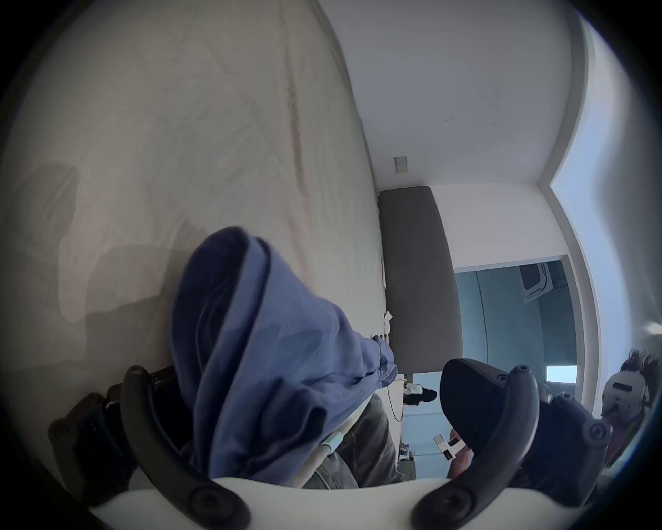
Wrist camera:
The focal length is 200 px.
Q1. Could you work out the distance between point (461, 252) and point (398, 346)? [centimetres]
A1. The distance of point (461, 252) from point (398, 346) is about 84 cm.

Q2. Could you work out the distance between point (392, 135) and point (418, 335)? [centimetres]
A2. The distance of point (392, 135) from point (418, 335) is about 138 cm.

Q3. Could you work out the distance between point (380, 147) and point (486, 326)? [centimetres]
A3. The distance of point (380, 147) from point (486, 326) is about 526 cm.

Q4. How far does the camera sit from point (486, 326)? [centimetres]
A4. The camera sees point (486, 326) at a depth of 397 cm.

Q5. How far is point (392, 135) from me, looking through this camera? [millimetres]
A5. Point (392, 135) has a depth from the camera of 1169 mm.

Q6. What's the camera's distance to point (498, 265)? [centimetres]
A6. The camera is separated from point (498, 265) by 114 cm.

